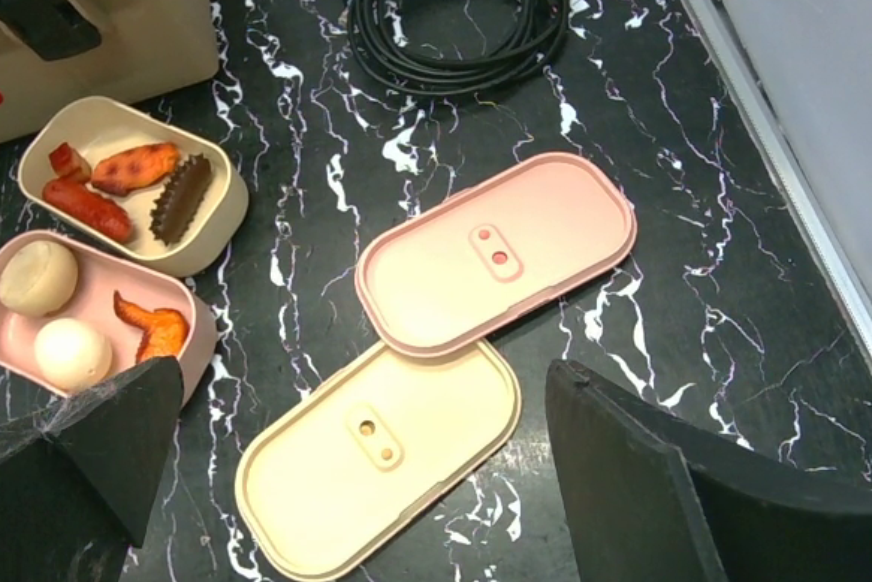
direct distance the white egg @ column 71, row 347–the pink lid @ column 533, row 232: 12.7 in
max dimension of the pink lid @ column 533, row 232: 7.4 in
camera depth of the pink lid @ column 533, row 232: 17.2 in
